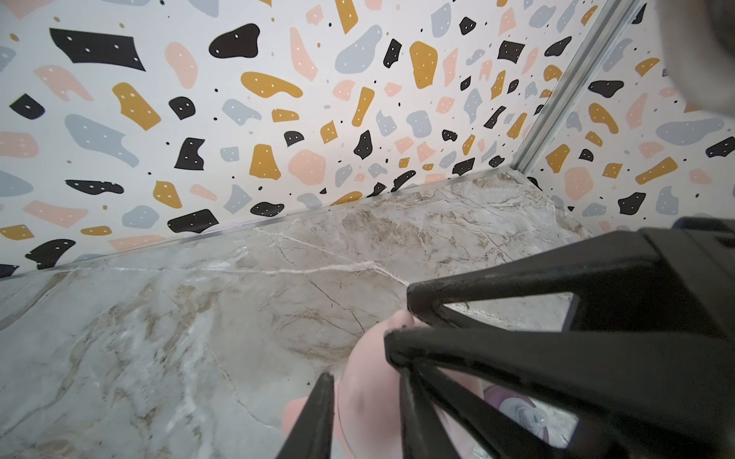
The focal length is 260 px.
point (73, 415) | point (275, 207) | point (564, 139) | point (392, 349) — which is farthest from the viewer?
point (564, 139)

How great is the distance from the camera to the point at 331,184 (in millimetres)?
427

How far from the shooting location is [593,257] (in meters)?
0.074

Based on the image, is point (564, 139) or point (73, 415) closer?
point (73, 415)

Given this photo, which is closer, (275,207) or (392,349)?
(392,349)

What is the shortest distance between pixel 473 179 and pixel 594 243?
19.33 inches

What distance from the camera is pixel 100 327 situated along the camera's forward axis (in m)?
0.267

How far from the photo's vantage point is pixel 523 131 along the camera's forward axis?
0.554 metres

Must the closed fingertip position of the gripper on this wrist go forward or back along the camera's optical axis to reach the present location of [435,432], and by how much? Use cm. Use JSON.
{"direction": "back", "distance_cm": 3.0}

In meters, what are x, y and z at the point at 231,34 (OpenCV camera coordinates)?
(-0.126, -0.183, 0.244)

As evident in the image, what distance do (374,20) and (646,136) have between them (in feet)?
1.534

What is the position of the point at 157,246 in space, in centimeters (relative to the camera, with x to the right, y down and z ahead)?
(-27.2, 0.9, 33.9)

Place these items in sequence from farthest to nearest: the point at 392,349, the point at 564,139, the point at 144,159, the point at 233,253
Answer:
the point at 564,139, the point at 233,253, the point at 144,159, the point at 392,349

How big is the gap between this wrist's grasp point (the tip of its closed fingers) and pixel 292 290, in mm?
241

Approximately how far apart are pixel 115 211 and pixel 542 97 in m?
0.711

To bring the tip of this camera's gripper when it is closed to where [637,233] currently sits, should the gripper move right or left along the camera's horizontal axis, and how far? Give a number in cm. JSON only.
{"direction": "right", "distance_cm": 8.2}

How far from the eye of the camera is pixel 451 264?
378mm

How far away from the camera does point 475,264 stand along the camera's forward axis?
382 mm

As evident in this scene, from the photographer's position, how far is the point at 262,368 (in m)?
0.261

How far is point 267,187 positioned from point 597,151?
0.587 m

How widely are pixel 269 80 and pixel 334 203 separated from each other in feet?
0.683

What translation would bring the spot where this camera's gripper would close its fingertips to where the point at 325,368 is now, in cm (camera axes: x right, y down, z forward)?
(-3.9, 7.6, 17.3)

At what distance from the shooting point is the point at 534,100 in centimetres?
49.8

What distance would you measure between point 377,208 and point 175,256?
29.5 cm

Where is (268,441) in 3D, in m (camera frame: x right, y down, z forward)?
(-0.084, 0.167, 0.226)

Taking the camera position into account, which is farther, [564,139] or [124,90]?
[564,139]

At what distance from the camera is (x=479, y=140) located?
51.2 cm
